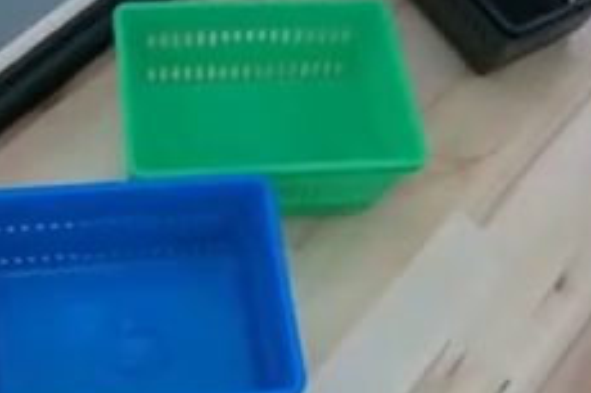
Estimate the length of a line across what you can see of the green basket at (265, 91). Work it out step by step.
True size ~ 16.8 cm
Edges: (123, 110), (411, 102)
Size in the image = sqrt((411 - 123)**2 + (110 - 102)**2) = 288 px
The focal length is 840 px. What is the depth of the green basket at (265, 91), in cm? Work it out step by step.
Depth = focal length * true size / size in the image = 840 * 16.8 / 288 = 49.0 cm
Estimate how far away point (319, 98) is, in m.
0.511
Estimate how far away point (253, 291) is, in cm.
42.2
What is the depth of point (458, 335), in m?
0.461
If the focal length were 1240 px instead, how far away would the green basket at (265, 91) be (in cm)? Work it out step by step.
Depth = focal length * true size / size in the image = 1240 * 16.8 / 288 = 72.3 cm
